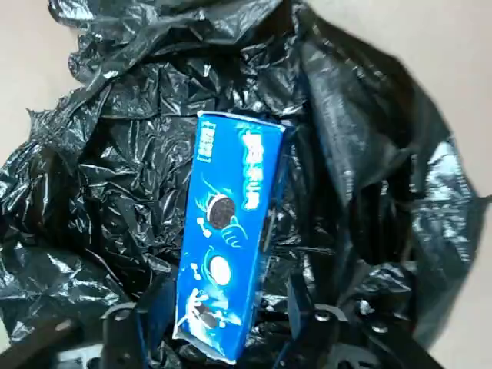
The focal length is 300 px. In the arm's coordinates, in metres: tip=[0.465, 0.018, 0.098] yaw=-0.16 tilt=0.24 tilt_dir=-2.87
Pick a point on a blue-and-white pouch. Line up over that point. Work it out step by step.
Blue-and-white pouch: pixel (229, 230)
Spot straight below the gripper: (248, 253)
Offset right in the image ≈ -0.013 m
Offset up in the image ≈ 0.015 m
Image right, in the arm's axes = (cos(yaw), sin(yaw)) = (cos(-0.16), sin(-0.16)) = (0.987, -0.159)
Image up, in the arm's axes = (-sin(yaw), cos(yaw)) = (0.159, 0.987)
Move = offset right × image right + offset up × image up = -0.013 × (0.987, -0.159) + 0.015 × (0.159, 0.987) = (-0.010, 0.017) m
New position = tip + move = (0.465, 0.018) + (-0.010, 0.017) = (0.455, 0.035) m
Distance to move = √((-0.010)² + 0.017²) = 0.01972 m
Lined up to begin with (within 0.02 m)? 0.01972 < 0.02, so yes
